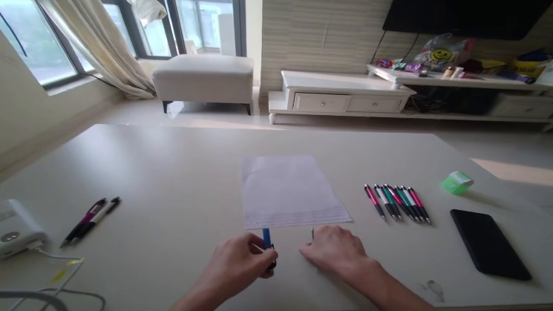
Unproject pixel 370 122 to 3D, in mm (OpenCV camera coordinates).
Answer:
(785, -361, 1985)

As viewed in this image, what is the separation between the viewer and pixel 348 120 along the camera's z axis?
1986 mm

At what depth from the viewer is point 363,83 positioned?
1.95 meters

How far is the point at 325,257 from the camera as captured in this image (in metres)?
0.30

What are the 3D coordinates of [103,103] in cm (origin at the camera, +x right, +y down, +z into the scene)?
(-133.4, -52.6, 188.9)

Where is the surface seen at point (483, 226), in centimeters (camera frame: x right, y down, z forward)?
(41.1, 18.9, 44.5)

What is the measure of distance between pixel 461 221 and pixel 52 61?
2.27 m

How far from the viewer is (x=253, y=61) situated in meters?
2.21

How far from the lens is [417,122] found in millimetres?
1950

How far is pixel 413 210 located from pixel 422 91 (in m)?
1.89

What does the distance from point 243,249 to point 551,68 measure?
2754mm

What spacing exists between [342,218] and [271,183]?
0.637 feet

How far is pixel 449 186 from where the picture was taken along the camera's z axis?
1.816ft

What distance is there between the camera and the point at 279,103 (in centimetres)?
194.6

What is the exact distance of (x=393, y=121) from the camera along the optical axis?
1.96 meters

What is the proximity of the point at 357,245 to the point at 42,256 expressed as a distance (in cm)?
47.3

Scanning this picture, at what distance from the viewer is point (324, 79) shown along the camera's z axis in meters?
1.94
